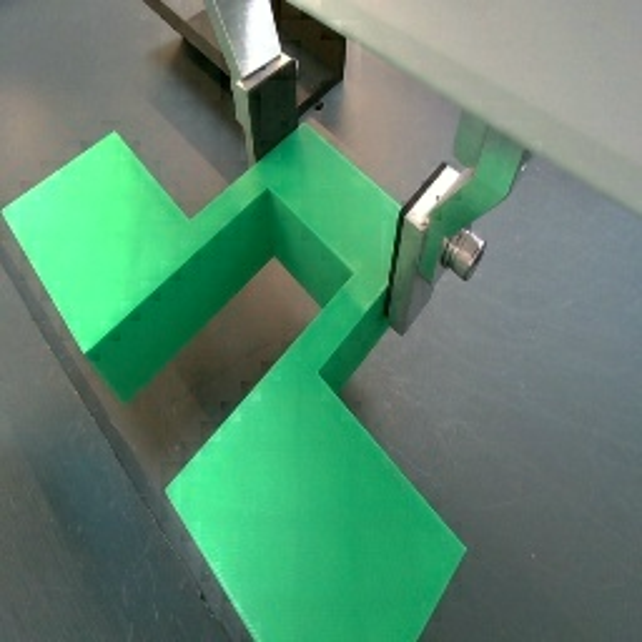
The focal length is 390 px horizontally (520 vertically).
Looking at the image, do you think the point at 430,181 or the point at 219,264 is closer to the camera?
the point at 430,181

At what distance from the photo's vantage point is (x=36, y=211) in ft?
0.491

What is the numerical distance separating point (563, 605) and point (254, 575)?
0.133 m

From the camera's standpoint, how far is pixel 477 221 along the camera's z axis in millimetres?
234

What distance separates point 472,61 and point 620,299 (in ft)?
0.687

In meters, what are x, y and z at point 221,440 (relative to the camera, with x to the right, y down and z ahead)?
(-0.027, 0.026, 0.114)

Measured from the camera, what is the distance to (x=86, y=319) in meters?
0.131

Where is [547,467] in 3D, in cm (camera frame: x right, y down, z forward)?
(10.7, 5.1, 17.7)

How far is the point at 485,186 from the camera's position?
95 mm

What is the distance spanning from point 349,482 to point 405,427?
0.081 m

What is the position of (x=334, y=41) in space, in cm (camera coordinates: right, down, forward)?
(1.4, -14.6, 27.0)

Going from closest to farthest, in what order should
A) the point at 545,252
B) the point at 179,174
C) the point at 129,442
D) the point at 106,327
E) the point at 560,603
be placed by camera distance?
the point at 106,327 < the point at 560,603 < the point at 129,442 < the point at 545,252 < the point at 179,174

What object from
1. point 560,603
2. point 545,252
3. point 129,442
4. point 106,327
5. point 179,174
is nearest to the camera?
point 106,327

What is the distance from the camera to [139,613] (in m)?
0.136

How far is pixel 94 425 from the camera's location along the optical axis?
172 mm

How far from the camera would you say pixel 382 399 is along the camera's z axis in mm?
190

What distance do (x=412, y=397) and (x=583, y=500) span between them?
80 mm

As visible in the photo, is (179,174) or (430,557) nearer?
(430,557)

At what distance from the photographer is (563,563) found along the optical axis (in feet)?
0.530

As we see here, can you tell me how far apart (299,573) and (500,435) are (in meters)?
0.124

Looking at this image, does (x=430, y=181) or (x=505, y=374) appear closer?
(x=430, y=181)

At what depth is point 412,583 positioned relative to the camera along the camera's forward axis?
10.0 cm

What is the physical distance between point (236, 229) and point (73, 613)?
116 millimetres
